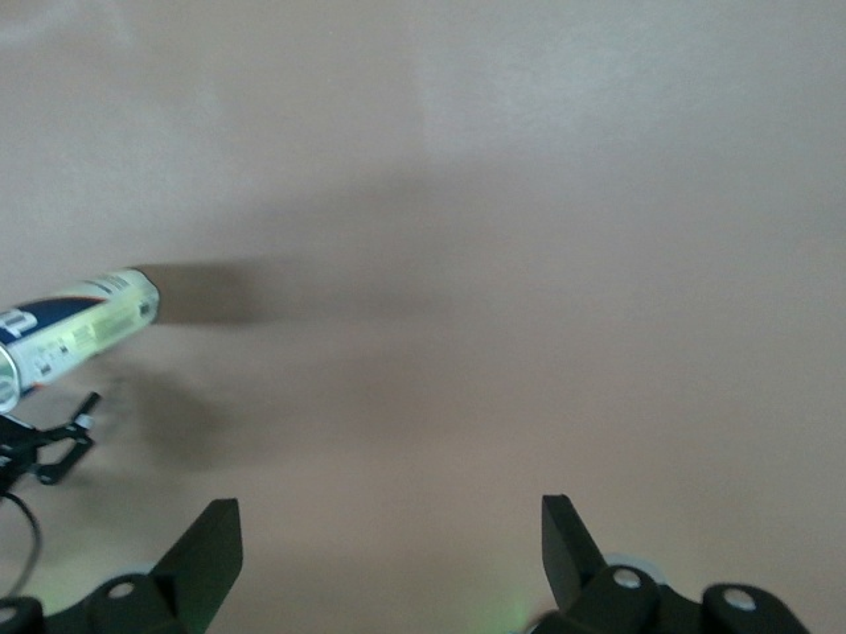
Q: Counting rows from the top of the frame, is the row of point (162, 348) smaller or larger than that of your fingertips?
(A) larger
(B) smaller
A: B
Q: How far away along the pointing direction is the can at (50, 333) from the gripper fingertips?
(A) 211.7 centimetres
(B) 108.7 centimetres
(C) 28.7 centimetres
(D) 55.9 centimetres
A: C
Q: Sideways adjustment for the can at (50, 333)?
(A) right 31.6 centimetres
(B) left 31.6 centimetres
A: B
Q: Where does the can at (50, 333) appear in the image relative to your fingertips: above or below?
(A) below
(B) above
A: B
